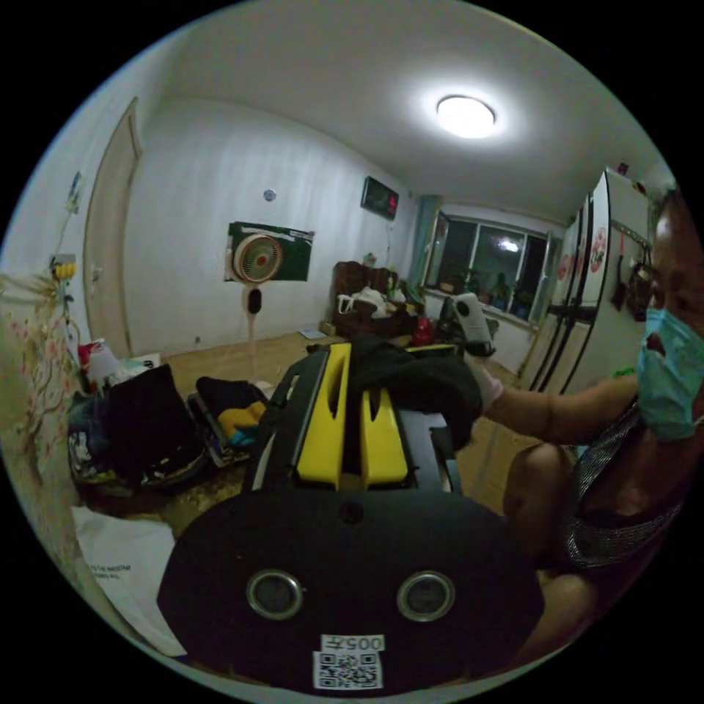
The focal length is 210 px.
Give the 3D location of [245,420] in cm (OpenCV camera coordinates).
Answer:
(-40.2, 22.5, 68.9)

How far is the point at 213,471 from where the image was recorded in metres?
0.680

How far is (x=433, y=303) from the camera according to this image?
197.01 inches

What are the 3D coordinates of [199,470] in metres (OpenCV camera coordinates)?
(-0.629, 0.451, 0.634)

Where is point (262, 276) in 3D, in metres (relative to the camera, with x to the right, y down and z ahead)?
(-0.715, -0.657, 1.466)

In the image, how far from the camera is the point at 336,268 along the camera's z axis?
3797 mm

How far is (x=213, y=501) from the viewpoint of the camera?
22.47 inches

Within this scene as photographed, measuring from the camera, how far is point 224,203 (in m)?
1.975

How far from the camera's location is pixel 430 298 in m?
5.055

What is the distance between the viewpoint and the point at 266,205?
238.3 cm

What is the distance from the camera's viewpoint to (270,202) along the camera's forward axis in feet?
7.848

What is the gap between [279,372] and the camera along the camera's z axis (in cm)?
245.6
